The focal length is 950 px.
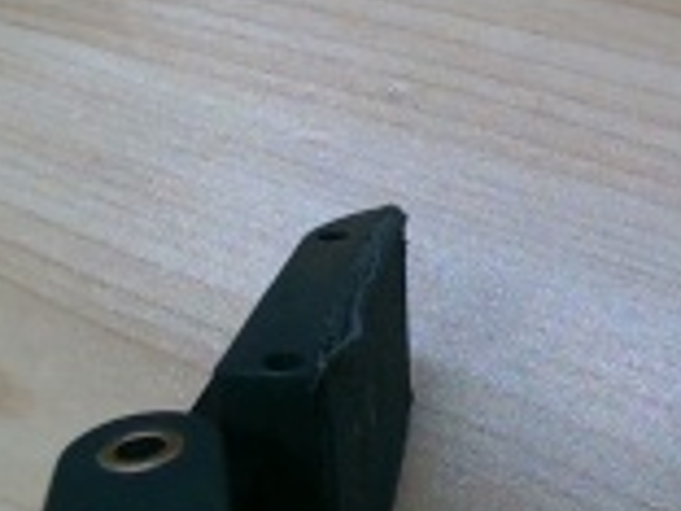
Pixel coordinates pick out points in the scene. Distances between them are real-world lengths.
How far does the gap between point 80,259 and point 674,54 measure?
8.4 centimetres

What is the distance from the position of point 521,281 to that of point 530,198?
1.2 centimetres

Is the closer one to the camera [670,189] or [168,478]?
[168,478]

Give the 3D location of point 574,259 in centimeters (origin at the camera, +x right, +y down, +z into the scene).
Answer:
(2.9, 0.1, 11.5)

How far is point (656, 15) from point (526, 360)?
0.058m

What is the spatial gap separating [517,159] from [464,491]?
4.5cm

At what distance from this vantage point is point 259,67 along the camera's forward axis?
0.455 feet

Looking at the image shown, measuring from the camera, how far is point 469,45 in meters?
0.135

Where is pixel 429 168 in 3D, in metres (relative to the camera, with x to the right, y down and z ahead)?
(0.012, -0.012, 0.126)

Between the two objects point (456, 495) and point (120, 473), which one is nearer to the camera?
point (120, 473)

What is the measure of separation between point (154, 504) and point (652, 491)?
2.30 inches

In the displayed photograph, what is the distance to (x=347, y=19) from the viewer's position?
14.1 centimetres

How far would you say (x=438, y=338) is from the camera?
4.46 inches

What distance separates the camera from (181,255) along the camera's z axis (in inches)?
4.94

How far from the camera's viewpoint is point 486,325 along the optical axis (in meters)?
0.113

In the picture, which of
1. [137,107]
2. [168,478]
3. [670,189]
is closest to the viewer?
[168,478]

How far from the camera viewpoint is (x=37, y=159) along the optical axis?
0.137m

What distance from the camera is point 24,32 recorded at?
149 mm

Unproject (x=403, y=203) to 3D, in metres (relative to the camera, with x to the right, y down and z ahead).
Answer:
(0.009, -0.007, 0.124)

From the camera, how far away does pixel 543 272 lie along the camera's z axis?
0.378ft

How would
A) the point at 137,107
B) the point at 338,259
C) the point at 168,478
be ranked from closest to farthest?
the point at 168,478, the point at 338,259, the point at 137,107

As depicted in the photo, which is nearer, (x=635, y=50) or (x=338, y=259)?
(x=338, y=259)

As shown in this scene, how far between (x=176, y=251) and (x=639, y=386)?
6.0 cm
